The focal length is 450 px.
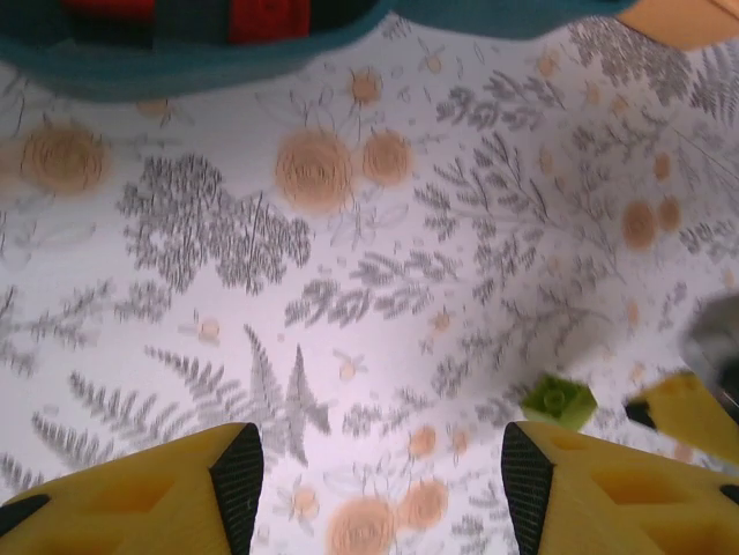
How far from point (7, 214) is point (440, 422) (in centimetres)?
23.1

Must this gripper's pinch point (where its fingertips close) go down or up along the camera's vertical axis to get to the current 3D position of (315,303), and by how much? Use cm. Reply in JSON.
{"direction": "up", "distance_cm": 2.2}

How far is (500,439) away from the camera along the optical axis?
0.938 ft

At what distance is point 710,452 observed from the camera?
246 mm

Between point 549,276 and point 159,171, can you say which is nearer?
point 159,171

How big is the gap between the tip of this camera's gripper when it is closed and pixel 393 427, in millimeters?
165

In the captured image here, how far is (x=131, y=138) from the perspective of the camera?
18.9 cm

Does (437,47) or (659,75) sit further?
(659,75)

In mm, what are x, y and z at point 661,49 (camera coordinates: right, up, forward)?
(225, 179, 348)

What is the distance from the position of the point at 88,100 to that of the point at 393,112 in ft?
0.469

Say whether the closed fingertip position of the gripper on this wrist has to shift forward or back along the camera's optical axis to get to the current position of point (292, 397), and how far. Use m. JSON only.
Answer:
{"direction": "forward", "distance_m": 0.131}

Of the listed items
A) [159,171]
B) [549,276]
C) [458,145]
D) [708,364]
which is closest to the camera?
[708,364]

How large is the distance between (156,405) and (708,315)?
0.773 ft

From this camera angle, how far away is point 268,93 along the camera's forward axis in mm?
214

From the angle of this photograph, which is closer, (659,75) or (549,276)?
(549,276)

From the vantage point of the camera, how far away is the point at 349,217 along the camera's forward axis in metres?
0.235

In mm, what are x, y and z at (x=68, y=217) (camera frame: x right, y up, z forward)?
(-123, 24, 180)

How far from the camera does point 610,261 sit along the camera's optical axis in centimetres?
32.8

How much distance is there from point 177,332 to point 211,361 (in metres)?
0.020

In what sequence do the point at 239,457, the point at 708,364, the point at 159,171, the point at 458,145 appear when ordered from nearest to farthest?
the point at 239,457 → the point at 708,364 → the point at 159,171 → the point at 458,145

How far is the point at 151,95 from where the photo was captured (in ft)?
0.595

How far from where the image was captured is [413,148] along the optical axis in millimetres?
251

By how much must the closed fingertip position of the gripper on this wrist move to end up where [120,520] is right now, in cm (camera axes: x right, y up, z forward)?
(-3.5, 0.3, -3.6)

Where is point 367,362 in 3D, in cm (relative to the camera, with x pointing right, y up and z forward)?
(-0.3, -4.5, 24.2)

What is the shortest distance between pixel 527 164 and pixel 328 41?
175 mm

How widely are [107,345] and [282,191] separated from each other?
4.03 inches

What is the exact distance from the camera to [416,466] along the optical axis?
258 mm
